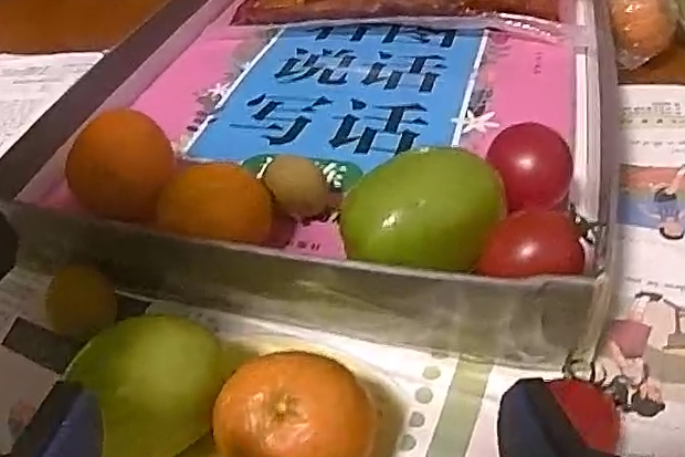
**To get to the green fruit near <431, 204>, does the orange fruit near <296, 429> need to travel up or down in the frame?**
Up

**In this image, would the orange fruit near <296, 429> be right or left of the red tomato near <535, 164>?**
Left

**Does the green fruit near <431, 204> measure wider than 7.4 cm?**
No

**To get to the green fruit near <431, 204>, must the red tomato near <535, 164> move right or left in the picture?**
Left

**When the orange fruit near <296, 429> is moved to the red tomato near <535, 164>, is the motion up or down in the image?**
Up

